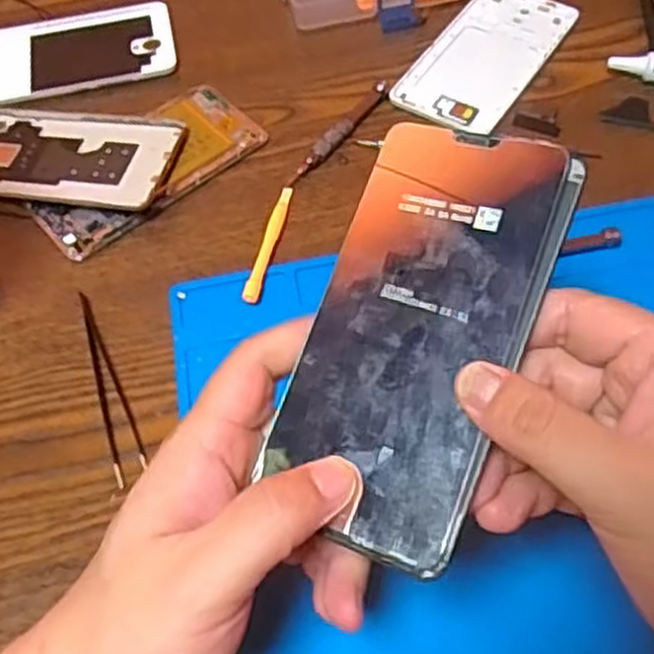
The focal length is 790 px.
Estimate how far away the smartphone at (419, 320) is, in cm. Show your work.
Edges: (489, 137), (341, 546)
Physical size parallel to the image plane: about 14.9 cm
Apparent size = sqrt((489 - 341)^2 + (546 - 137)^2) = 435 px
Depth = focal length * physical size / apparent size = 790 * 14.9 / 435 = 27.1 cm
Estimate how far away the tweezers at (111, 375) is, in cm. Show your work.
Edges: (80, 291), (127, 488)
Physical size parallel to the image plane: about 10.3 cm
Apparent size = sqrt((127 - 80)^2 + (488 - 291)^2) = 203 px
Depth = focal length * physical size / apparent size = 790 * 10.3 / 203 = 40.1 cm
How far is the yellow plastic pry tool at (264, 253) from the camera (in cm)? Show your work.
Edges: (287, 186), (248, 304)
Physical size parallel to the image plane: about 7.0 cm
Apparent size = sqrt((287 - 248)^2 + (304 - 186)^2) = 124 px
Depth = focal length * physical size / apparent size = 790 * 7.0 / 124 = 44.6 cm
